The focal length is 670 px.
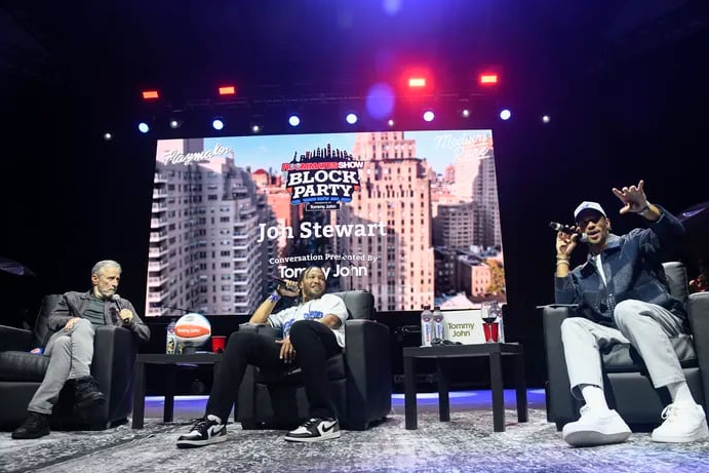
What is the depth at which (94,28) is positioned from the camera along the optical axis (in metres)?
6.35

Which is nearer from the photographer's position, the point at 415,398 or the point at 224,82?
the point at 415,398

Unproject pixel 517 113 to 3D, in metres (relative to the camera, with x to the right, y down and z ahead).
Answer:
(1.58, -1.19, 6.43)

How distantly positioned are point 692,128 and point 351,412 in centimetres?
473

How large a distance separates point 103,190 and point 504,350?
4808 millimetres

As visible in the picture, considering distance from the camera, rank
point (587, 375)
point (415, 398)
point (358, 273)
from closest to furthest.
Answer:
1. point (587, 375)
2. point (415, 398)
3. point (358, 273)

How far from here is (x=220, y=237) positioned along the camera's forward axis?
21.0 ft

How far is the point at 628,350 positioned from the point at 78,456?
2.27m

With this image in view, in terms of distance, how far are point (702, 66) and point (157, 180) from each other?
519 centimetres

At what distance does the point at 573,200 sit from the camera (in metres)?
6.43

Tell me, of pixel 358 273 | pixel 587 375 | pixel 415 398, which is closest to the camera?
pixel 587 375

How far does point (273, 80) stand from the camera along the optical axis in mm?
6668

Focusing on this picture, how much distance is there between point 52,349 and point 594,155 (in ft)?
16.6

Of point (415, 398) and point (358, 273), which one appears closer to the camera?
point (415, 398)

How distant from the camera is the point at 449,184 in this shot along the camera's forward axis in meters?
6.30

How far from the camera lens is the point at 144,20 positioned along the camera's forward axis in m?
6.31

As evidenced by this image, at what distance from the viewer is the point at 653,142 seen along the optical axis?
20.7 feet

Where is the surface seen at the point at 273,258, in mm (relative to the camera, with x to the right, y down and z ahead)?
(-759, 202, 6251)

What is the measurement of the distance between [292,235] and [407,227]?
109 centimetres

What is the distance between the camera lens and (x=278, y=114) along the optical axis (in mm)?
6437

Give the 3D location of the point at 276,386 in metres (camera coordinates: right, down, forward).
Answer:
(-0.40, 0.76, 3.39)

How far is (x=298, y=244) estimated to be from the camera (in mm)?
6268
